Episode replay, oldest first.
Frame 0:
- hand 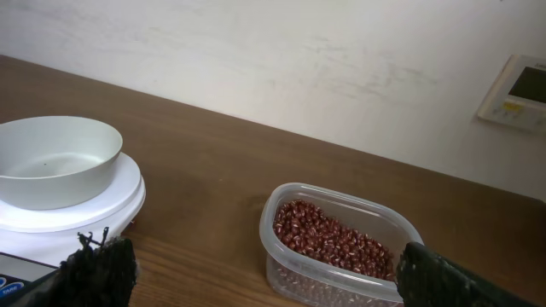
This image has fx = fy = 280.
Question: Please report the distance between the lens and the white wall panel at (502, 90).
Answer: The depth of the white wall panel at (502, 90) is 540 mm.

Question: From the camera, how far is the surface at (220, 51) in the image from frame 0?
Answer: The depth of the surface at (220, 51) in the image from frame 0 is 589 mm.

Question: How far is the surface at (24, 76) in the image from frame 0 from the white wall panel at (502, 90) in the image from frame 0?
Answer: A straight line from the surface at (24, 76) in the image from frame 0 to the white wall panel at (502, 90) in the image from frame 0 would be 982 mm long.

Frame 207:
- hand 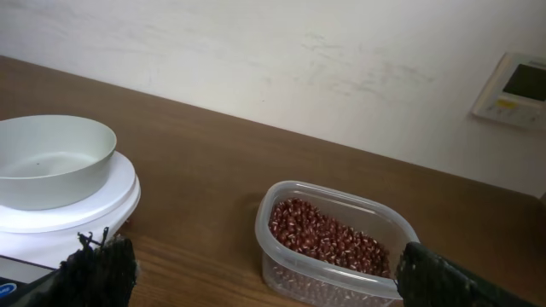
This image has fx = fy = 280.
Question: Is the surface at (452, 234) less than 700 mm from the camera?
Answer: yes

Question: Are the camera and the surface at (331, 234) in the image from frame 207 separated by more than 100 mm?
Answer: yes

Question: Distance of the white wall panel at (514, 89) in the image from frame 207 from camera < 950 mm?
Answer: yes

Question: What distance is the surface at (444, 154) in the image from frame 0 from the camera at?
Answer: By my estimate, the surface at (444, 154) in the image from frame 0 is 617 mm from the camera.

